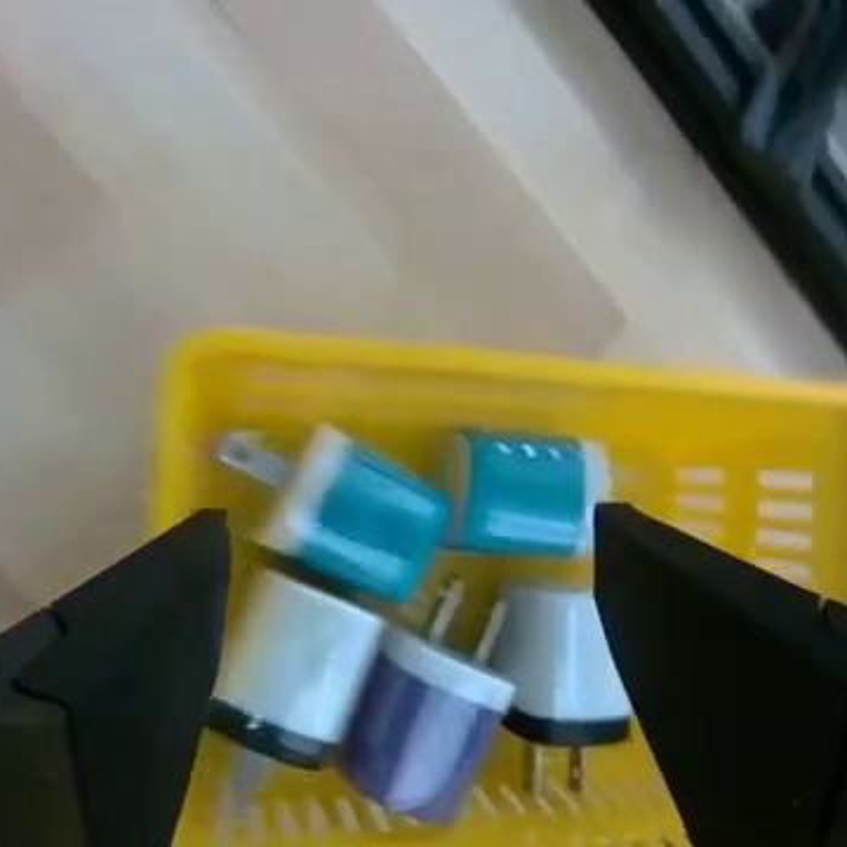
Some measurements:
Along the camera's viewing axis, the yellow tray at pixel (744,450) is 193 millimetres out.
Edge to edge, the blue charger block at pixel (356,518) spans 35 millimetres.
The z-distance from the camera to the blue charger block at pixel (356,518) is 156 millimetres.
